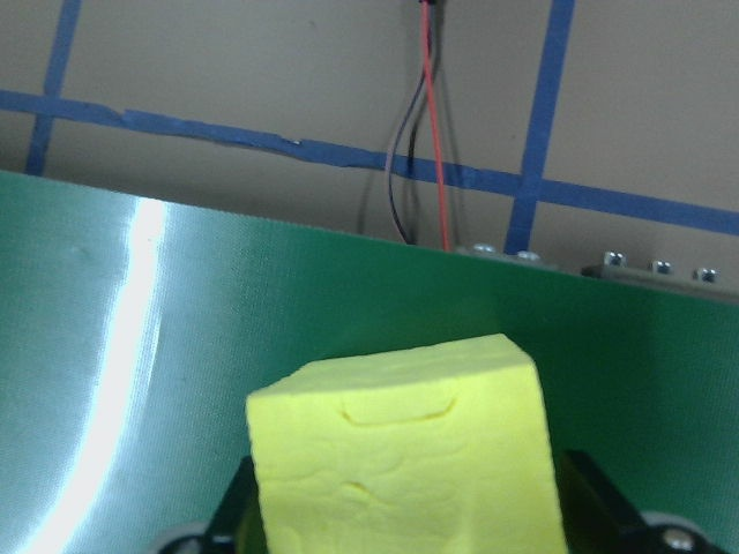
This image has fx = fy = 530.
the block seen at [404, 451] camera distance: 13.3 centimeters.
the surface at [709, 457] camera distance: 15.8 centimeters.
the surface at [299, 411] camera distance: 13.5 centimeters.
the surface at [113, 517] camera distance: 17.7 centimeters.
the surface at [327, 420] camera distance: 13.5 centimeters.
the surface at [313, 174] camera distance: 24.8 centimeters.
